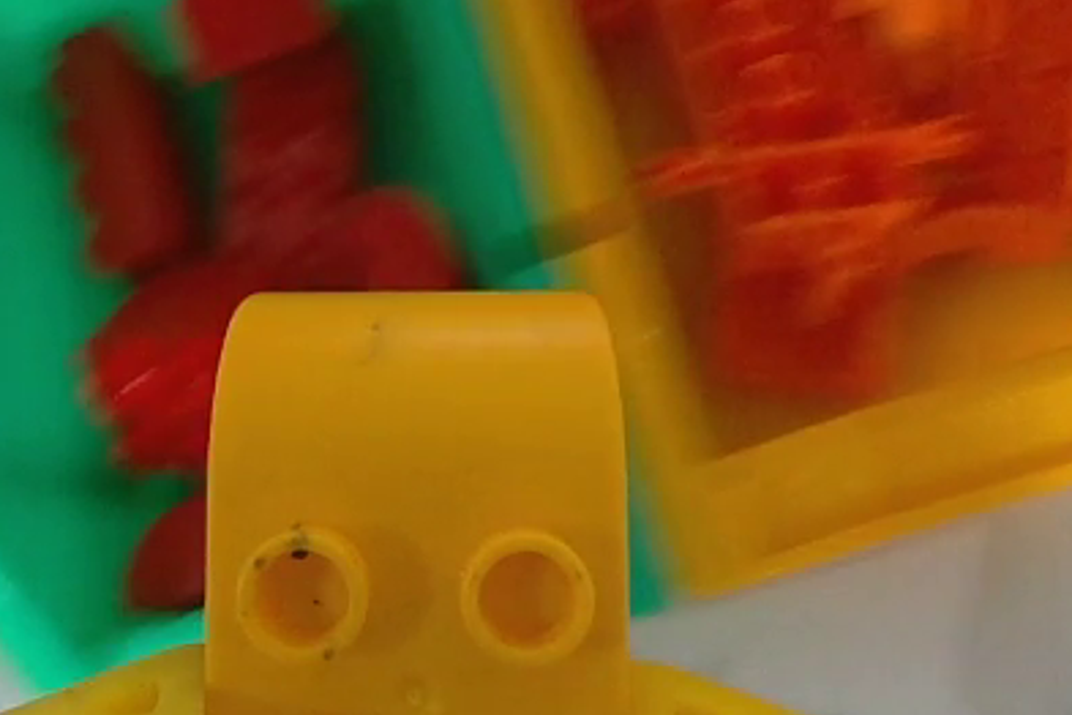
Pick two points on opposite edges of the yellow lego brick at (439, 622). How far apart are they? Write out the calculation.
Real span ≈ 3.1 cm
Endpoints: (208, 622), (626, 622)
Span in the image = 626 − 208 = 418 px
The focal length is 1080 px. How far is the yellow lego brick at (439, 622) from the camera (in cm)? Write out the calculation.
Distance from the camera = focal length × real span ÷ span in the image = 1080 × 3.1 ÷ 418 = 8.0 cm
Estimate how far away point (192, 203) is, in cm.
25.4
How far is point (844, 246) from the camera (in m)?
0.196
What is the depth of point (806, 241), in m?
0.196
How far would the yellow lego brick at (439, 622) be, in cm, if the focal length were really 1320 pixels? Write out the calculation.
Distance from the camera = focal length × real span ÷ span in the image = 1320 × 3.1 ÷ 418 = 9.8 cm
